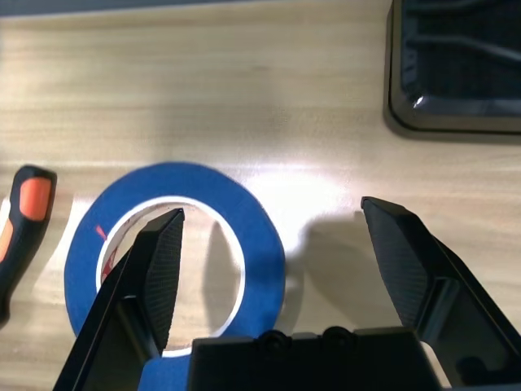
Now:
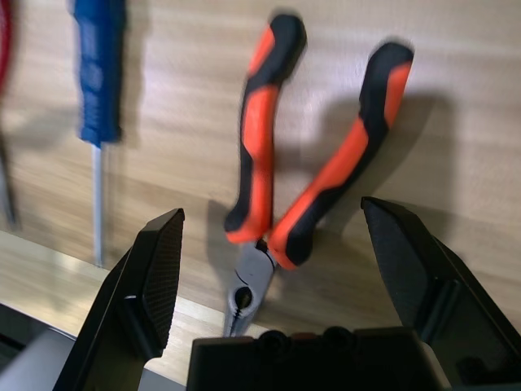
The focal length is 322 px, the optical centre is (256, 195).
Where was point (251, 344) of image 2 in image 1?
on the gripper
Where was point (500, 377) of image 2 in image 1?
on the gripper
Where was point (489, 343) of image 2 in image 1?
on the gripper
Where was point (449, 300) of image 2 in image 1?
on the gripper
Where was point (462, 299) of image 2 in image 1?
on the gripper
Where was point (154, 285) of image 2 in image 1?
on the gripper
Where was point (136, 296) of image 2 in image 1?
on the gripper
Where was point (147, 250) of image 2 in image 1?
on the gripper
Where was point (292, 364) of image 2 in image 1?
on the gripper
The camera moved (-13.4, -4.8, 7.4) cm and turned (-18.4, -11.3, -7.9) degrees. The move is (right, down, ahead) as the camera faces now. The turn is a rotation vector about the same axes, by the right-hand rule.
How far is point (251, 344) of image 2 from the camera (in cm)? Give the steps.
Match in image 1: it moves with the camera, so can't triangulate
Depth ≈ 6.5 cm
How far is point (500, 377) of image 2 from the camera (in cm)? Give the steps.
Match in image 1: it moves with the camera, so can't triangulate
Depth ≈ 6.5 cm
